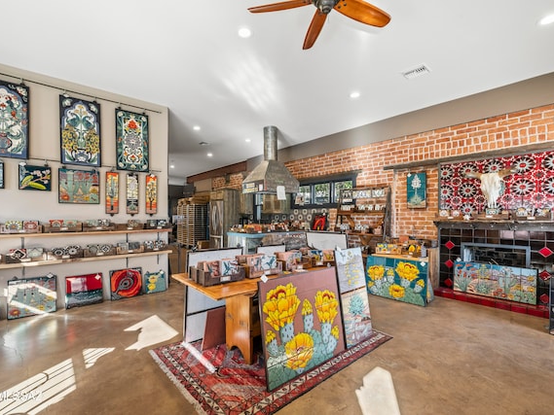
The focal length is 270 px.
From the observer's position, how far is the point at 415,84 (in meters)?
3.92

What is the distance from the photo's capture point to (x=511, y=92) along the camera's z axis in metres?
3.81

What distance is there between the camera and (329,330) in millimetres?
2422

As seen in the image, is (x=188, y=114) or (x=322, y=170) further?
(x=322, y=170)

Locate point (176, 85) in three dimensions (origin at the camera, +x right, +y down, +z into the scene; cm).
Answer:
(-155, -190, 405)

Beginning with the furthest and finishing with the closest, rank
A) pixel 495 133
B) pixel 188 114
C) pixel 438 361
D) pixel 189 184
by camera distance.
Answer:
pixel 189 184
pixel 188 114
pixel 495 133
pixel 438 361

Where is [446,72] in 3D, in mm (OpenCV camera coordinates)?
(2253, -1806, 3616)

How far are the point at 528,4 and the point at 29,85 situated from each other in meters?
5.81

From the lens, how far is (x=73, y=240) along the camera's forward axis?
12.7ft

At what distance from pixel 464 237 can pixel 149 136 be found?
5.44m

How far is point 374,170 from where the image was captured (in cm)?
537

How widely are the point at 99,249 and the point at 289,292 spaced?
133 inches

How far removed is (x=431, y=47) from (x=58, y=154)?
201 inches

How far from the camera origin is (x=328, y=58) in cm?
341

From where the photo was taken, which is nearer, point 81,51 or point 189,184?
point 81,51

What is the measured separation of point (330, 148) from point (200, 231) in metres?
4.90

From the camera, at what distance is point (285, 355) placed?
2.05m

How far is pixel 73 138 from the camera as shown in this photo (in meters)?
3.84

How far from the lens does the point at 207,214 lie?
8.68 metres

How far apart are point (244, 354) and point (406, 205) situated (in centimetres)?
391

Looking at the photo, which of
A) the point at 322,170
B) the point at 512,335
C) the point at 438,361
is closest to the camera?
the point at 438,361

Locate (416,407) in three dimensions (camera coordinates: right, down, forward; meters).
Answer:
(0.94, 1.36, 1.84)

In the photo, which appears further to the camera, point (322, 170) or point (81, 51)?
point (322, 170)
